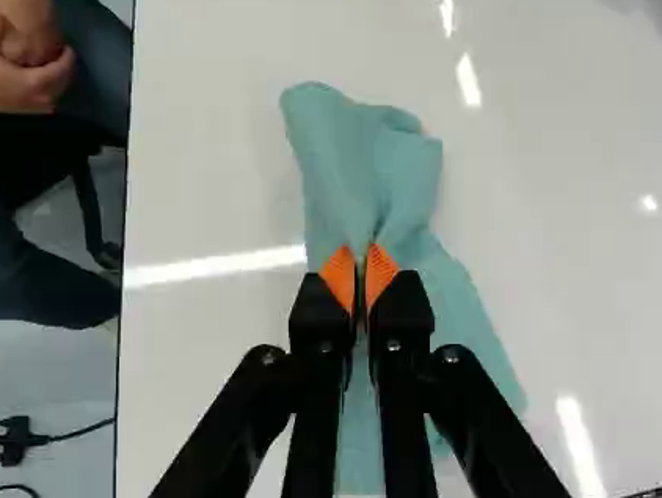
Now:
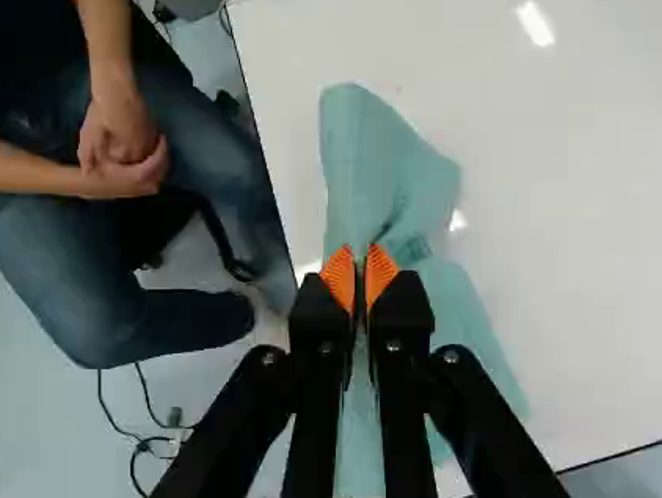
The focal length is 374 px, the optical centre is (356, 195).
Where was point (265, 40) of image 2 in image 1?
[170, 22]
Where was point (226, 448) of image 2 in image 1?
on the gripper
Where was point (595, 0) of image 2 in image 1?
[495, 92]
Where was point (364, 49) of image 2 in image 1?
[272, 67]
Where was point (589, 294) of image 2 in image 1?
hidden
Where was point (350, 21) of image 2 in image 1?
[267, 33]
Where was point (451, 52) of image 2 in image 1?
[356, 98]
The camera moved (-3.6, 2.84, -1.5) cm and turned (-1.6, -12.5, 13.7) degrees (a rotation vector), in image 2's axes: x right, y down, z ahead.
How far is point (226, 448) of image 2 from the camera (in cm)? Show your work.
Match in image 1: it moves with the camera, so can't triangulate
Estimated depth ≈ 9.5 cm
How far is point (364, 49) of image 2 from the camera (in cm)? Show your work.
Match in image 1: (272, 67)
Lens distortion: small
With the camera's turn undone = (272, 67) rotated by (1.6, 12.5, -13.7) degrees = (326, 73)
Shift in x = 326 - 364 = -38 px
Pixels from centre = 326 - 356 = -30 px
Depth = (focal length × move right - pixels from centre × move ahead) / shift = (374 × (-3.6) - (-30) × (-1.5)) / (-38) = (-1346.4 - 45) / (-38) = -1391.4 / (-38) = 36.6 cm
